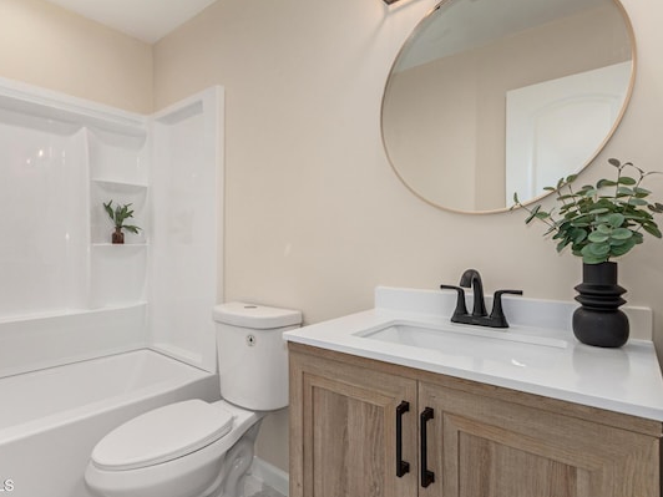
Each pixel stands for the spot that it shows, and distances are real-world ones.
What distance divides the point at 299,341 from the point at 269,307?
0.83 metres

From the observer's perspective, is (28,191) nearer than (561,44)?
No

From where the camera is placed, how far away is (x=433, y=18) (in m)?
1.40

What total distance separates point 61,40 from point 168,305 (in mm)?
1665

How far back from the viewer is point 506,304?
1252 millimetres

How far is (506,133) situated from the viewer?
128 centimetres

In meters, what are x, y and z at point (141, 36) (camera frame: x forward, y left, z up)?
(2.60, 1.24, 1.38)

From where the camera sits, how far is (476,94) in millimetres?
1341

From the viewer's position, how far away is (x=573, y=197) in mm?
1084

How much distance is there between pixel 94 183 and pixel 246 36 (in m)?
1.28

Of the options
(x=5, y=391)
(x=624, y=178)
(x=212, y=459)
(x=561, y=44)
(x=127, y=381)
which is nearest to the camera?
(x=624, y=178)

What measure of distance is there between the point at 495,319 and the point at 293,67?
1.38 m

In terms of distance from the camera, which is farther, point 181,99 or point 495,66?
point 181,99

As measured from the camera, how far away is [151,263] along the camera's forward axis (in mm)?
2685

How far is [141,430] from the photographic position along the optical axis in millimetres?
1477

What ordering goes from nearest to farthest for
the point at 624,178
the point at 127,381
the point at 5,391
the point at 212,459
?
the point at 624,178, the point at 212,459, the point at 5,391, the point at 127,381

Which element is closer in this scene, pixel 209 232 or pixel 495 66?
pixel 495 66

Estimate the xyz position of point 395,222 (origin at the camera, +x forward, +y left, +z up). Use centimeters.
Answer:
(150, -24, 10)

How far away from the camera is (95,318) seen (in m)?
2.41

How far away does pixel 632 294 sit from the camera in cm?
108

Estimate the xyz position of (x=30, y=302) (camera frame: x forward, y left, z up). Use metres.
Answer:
(2.24, 1.68, -0.30)

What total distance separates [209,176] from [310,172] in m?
0.79

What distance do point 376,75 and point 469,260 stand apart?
784 millimetres
